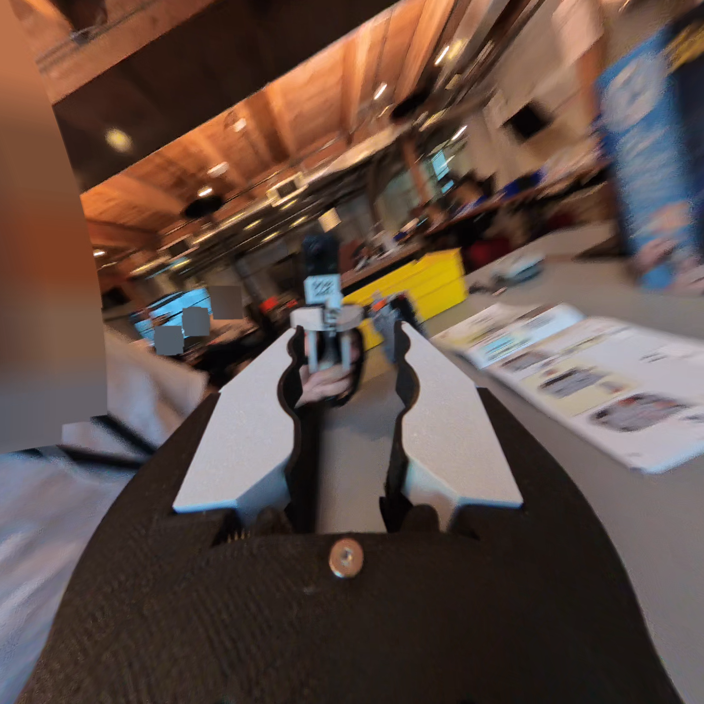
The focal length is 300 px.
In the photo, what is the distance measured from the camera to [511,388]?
29.5 centimetres

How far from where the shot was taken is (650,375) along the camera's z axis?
0.228m

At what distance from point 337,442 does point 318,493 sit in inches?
3.02

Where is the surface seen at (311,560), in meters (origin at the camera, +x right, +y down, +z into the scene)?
(-0.007, 0.035, 0.050)

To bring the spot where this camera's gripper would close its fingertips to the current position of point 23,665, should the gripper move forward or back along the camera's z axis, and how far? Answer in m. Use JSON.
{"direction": "forward", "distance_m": 0.027}

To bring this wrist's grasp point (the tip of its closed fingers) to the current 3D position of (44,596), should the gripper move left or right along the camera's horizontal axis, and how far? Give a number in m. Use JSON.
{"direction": "left", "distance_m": 0.206}

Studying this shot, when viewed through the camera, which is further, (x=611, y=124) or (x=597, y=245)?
(x=597, y=245)

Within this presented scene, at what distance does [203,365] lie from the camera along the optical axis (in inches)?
132.53

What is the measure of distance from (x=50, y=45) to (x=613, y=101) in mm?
3768

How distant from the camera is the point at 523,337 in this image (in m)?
0.351

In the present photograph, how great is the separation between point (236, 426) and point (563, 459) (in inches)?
8.72

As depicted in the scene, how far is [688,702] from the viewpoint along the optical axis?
102 mm

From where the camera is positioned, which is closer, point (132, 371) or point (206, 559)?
point (206, 559)

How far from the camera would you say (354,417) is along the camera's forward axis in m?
0.394

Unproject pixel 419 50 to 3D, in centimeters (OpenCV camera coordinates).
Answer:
(107.5, -478.7, 469.4)

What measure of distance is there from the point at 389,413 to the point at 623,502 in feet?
0.743

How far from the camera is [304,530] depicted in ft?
0.770

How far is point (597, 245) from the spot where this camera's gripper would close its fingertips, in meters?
0.634

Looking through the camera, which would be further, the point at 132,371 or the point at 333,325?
the point at 132,371

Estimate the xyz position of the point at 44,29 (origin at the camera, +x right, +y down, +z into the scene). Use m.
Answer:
(-2.259, -2.367, 2.170)

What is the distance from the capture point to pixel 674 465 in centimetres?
16.8

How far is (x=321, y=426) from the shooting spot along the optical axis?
41.5cm

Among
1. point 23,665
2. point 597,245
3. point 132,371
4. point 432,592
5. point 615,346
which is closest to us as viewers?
point 432,592

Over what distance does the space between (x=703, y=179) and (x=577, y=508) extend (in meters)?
0.348

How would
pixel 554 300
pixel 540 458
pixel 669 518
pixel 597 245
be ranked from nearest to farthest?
pixel 540 458 → pixel 669 518 → pixel 554 300 → pixel 597 245

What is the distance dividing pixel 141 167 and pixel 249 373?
594.7cm

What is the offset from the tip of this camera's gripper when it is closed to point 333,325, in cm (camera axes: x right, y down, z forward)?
(-1.2, -0.7, 6.7)
